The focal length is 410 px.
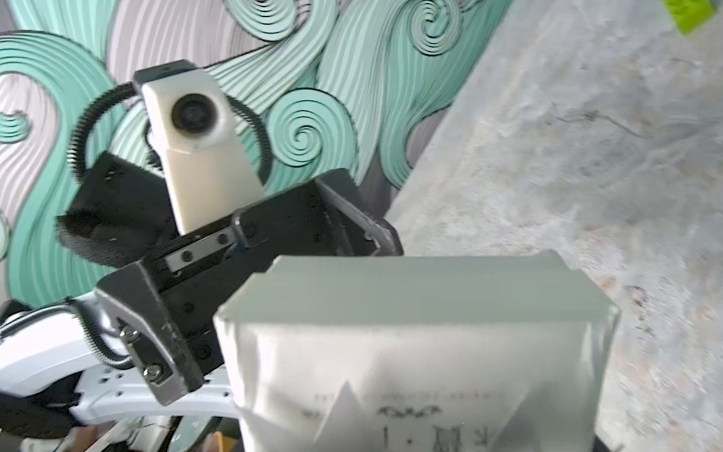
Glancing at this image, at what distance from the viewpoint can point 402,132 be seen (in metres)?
0.794

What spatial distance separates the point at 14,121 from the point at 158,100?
0.587m

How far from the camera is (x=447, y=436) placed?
7.3 cm

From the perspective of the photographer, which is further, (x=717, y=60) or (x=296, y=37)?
(x=296, y=37)

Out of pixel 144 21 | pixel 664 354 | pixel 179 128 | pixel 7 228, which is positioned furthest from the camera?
pixel 7 228

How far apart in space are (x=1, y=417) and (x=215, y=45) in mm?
501

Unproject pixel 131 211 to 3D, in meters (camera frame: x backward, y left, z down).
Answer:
(-0.291, 0.147, -0.010)

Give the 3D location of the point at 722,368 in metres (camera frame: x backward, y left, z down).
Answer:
(-0.265, -0.253, 0.093)

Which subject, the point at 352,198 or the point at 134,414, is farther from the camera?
the point at 134,414

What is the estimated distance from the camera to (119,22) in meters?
0.635

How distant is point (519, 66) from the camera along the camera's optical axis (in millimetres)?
599

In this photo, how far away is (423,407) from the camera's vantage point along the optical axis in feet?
0.236

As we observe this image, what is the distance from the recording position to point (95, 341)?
37.6cm

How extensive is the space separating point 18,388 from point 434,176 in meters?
0.543

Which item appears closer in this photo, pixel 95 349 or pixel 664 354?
pixel 664 354

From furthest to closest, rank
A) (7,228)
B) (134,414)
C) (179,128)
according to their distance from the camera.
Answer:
1. (7,228)
2. (134,414)
3. (179,128)

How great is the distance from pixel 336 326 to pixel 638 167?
0.416 metres

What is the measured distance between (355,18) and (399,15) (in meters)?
0.081

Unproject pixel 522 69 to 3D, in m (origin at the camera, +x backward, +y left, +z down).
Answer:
(-0.588, -0.243, -0.217)

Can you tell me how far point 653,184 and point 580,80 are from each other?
0.182 metres

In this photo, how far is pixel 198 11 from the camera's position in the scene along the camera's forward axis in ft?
2.138

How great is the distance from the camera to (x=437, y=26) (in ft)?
2.443

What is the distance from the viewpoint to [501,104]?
0.598m
